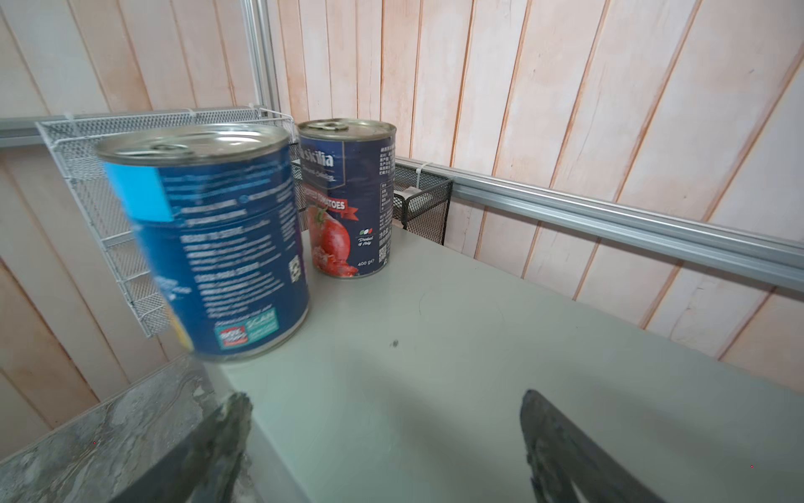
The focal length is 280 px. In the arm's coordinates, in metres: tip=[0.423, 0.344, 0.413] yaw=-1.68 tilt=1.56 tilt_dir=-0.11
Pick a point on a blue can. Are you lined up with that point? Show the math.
Blue can: at (202, 182)
Where the gripper would land, going straight down: (377, 485)
Gap right in the image ≈ -0.074 m
Gap up in the image ≈ 0.055 m
Image right, in the arm's axes = (cos(yaw), sin(yaw)) = (cos(-1.68), sin(-1.68)) = (-0.109, -0.994)
Image up, in the arm's axes = (-sin(yaw), cos(yaw)) = (0.994, -0.109)
Move = gap right · image right + gap up · image up = -0.074 · (-0.109, -0.994) + 0.055 · (0.994, -0.109) = (0.063, 0.068) m
Goal = tip + move = (0.423, 0.344) + (0.063, 0.068) = (0.486, 0.412) m
Length of the move = √(0.063² + 0.068²) = 0.093 m
Lined up (within 0.02 m)? 0.093 ≥ 0.02, so no
